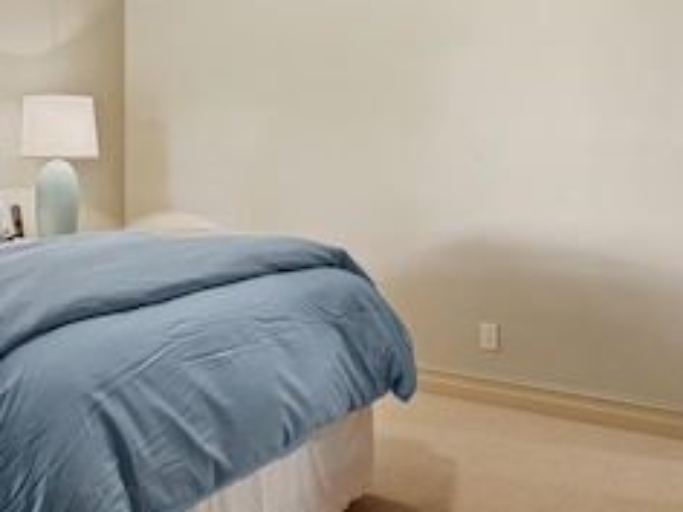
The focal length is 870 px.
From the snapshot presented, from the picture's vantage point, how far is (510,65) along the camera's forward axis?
13.1 ft

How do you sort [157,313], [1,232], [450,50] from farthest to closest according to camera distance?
1. [450,50]
2. [1,232]
3. [157,313]

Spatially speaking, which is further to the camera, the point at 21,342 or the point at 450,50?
the point at 450,50

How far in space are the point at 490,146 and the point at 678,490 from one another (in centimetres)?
155

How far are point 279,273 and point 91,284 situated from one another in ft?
2.41

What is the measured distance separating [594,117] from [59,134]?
92.3 inches

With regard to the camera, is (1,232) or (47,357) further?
(1,232)

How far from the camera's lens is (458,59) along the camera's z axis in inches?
161

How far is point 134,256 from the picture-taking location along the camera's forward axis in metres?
2.23

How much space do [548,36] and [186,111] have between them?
6.30 feet

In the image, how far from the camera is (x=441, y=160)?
418cm

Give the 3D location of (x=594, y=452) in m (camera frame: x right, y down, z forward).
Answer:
(0.88, 0.71, 3.61)

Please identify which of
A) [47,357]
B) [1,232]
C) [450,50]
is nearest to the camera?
[47,357]

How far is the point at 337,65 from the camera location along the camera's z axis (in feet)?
14.3

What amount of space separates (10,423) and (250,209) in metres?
3.16

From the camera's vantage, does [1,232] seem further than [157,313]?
Yes

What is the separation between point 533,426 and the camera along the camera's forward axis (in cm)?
390

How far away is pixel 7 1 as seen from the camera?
405 centimetres

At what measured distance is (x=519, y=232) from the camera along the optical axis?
13.3ft

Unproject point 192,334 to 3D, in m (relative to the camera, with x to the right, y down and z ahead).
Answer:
(-0.35, 0.18, 1.98)

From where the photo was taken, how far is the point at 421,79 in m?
4.17

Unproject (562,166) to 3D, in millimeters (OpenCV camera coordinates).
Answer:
(885, -395, 3956)

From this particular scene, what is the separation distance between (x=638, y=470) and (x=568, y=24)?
1.76 m
